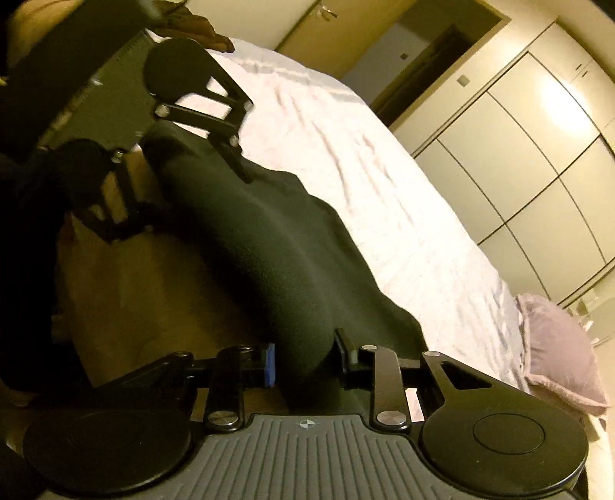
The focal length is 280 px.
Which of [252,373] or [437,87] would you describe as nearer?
[252,373]

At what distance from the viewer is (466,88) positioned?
5.506 feet

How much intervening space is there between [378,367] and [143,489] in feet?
0.236

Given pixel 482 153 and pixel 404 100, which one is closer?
pixel 482 153

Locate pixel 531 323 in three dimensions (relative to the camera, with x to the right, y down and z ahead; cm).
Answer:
(91.8, 22.8, 85.4)

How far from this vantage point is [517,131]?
1.541m

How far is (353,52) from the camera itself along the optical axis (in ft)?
6.679

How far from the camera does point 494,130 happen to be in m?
1.655

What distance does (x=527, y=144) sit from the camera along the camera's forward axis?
4.986 feet

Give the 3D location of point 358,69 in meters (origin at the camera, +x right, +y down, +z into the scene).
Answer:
(0.643, -2.221, 2.636)

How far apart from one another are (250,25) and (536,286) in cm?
282.6

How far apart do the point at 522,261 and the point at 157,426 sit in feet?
7.849

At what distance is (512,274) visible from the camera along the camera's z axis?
1.773m

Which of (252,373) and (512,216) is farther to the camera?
(512,216)

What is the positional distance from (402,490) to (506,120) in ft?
8.128

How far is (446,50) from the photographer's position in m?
2.055

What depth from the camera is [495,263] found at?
6.087ft

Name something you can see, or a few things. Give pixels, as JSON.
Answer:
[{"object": "pale pink bedsheet", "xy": [346, 146]}]
